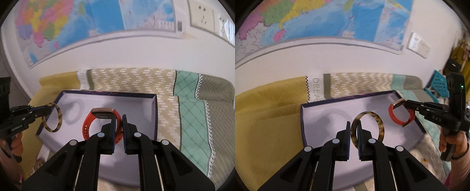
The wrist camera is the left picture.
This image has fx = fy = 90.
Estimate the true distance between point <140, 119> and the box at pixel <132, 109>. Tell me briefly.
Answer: Going straight from point <140, 119> to the box at pixel <132, 109> covers 33 mm.
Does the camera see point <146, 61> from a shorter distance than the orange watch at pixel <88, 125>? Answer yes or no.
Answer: no
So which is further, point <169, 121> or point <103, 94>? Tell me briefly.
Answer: Comparing point <169, 121> with point <103, 94>, the object at greater depth is point <103, 94>.
